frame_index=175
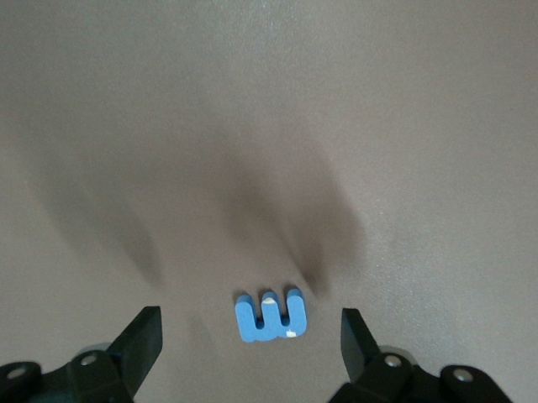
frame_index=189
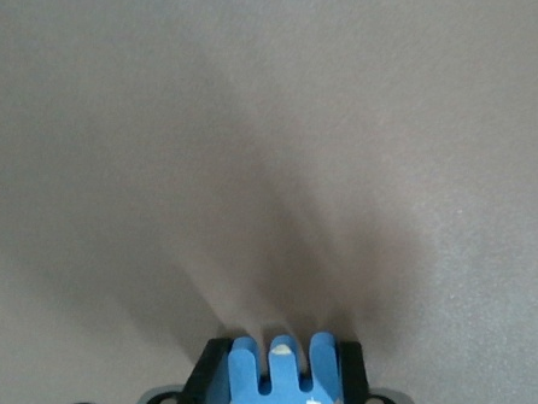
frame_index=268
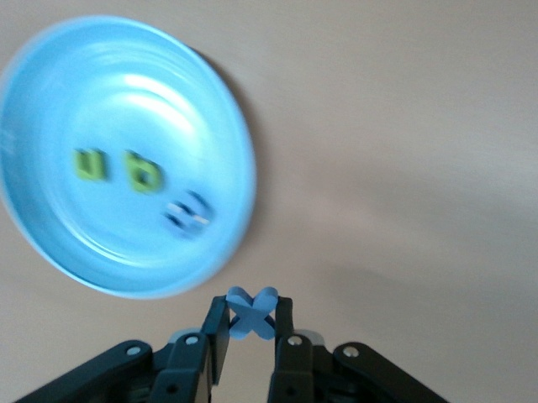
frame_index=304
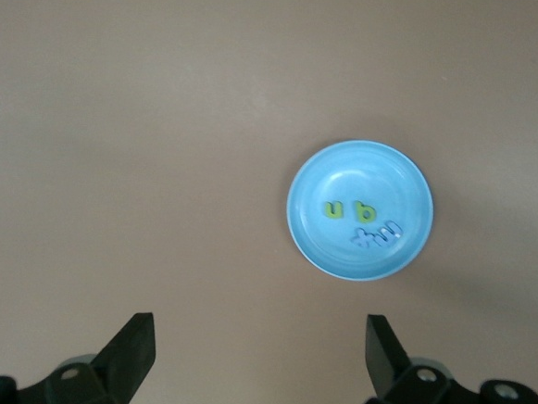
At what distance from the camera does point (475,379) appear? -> 52.3 cm
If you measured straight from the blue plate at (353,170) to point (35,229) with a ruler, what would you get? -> 55.8 cm
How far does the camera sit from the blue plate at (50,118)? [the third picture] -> 24.4 cm
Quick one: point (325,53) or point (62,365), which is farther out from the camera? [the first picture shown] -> point (62,365)
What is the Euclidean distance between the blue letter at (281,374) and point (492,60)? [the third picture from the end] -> 11.7 cm
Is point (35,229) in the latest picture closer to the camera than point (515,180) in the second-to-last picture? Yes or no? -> no
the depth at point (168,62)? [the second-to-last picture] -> 21.7 cm
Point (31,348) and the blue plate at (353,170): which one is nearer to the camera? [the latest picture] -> the blue plate at (353,170)
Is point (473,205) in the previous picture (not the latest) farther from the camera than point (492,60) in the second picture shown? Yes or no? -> yes
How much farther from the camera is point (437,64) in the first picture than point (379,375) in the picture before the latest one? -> 5.1 cm
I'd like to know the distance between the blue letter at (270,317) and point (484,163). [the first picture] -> 13.1 cm
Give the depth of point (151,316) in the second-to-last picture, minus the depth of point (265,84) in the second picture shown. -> 14.4 cm
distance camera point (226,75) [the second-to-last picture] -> 22.8 cm
